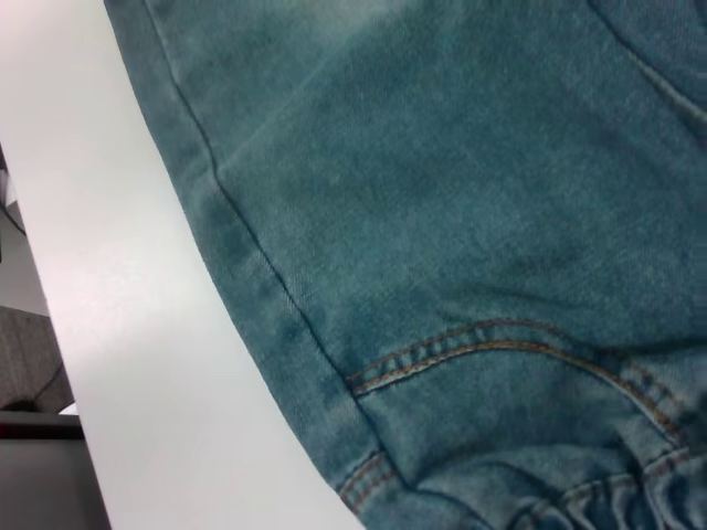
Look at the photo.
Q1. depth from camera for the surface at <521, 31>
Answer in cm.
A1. Approx. 25.0 centimeters

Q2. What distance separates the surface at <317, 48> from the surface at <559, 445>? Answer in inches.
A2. Approx. 7.3 inches

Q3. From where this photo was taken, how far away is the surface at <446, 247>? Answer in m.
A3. Approx. 0.248 meters

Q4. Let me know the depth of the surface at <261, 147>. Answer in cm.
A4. Approx. 28.6 centimeters

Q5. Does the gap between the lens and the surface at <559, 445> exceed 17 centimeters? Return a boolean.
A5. True

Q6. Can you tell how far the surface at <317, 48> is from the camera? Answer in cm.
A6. Approx. 28.7 centimeters

